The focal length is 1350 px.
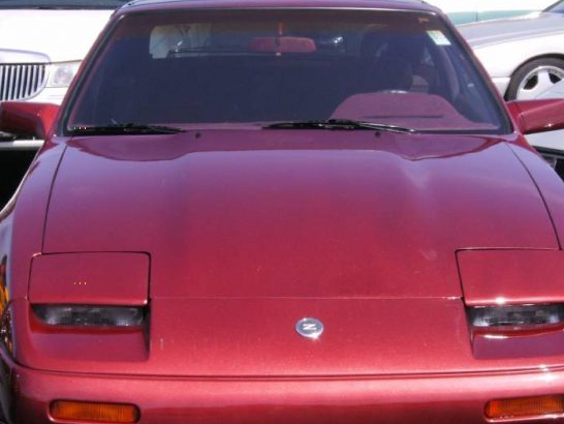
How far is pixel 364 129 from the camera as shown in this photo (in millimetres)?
4344

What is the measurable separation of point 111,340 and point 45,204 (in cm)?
64

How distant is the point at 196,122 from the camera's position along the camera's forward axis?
4.45 meters

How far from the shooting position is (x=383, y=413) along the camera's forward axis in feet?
9.91

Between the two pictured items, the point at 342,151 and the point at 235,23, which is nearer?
the point at 342,151

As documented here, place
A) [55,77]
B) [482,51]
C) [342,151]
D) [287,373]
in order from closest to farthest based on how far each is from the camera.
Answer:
[287,373] < [342,151] < [55,77] < [482,51]

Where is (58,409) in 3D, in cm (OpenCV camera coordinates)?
(-51, 45, 308)

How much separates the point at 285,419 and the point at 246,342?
0.23m

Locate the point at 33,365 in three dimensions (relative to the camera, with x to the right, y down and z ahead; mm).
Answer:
(-576, 355, 3132)

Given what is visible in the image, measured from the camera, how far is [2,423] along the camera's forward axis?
331cm

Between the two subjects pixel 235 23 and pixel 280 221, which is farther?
pixel 235 23

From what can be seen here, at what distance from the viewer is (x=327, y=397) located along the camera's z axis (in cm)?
303

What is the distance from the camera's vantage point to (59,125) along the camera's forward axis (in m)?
4.49

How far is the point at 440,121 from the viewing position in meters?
4.44

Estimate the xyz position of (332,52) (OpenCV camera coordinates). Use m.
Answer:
(0.18, -0.57, 4.85)

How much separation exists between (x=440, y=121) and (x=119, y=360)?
1733 millimetres

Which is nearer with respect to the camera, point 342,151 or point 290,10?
point 342,151

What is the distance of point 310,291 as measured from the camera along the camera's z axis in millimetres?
3297

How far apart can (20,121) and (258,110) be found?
3.11 feet

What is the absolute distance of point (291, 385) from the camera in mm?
3050

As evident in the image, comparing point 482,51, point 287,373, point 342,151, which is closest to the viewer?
point 287,373

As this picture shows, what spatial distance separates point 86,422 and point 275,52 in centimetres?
205

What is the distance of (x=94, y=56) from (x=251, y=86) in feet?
1.94
